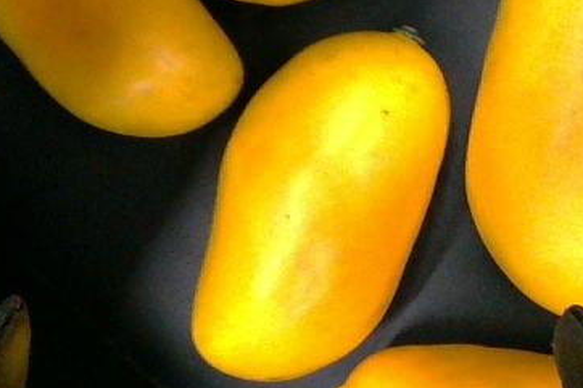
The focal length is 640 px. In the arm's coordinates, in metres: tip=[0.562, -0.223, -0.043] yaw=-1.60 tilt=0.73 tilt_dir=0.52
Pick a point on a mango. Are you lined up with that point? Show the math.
Mango: pixel (322, 203)
Going straight down, the gripper lands at: (419, 279)
Error right in the picture: about -0.019 m
Error up in the picture: about 0.023 m
Picture right, in the arm's axes = (cos(yaw), sin(yaw)) = (cos(-1.60), sin(-1.60)) = (-0.029, -1.000)
Picture up, in the arm's axes = (-sin(yaw), cos(yaw)) = (1.000, -0.029)
Move = error right * picture right + error up * picture up = -0.019 * (-0.029, -1.000) + 0.023 * (1.000, -0.029) = (0.024, 0.018) m
Target = tip + move = (0.562, -0.223) + (0.024, 0.018) = (0.586, -0.205) m
Length of the move = sqrt(0.024^2 + 0.018^2) = 0.030 m
Lined up (within 0.02 m)? 0.030 >= 0.02, so no
